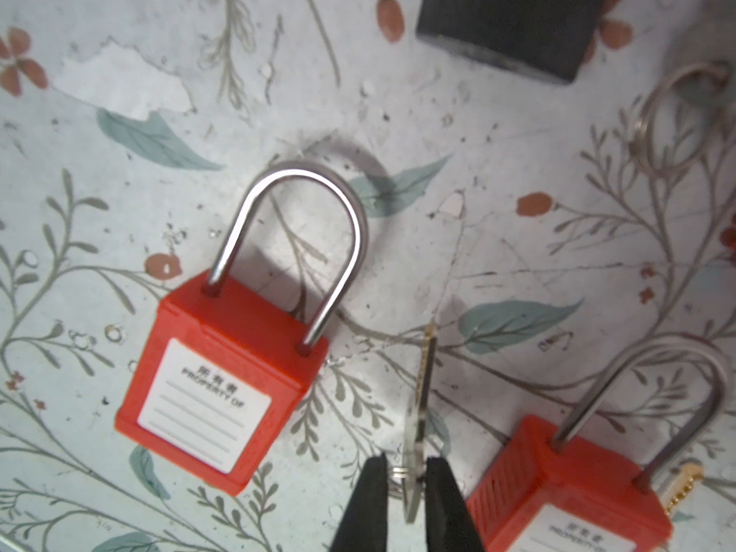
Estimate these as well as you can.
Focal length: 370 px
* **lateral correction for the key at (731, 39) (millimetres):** right 65
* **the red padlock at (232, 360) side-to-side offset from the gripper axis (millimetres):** left 41
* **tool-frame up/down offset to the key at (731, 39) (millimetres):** up 93
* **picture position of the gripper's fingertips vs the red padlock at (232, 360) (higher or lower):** lower
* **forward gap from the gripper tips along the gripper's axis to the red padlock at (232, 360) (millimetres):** 7
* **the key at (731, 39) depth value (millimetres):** 72
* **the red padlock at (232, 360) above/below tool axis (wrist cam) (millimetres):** up 30
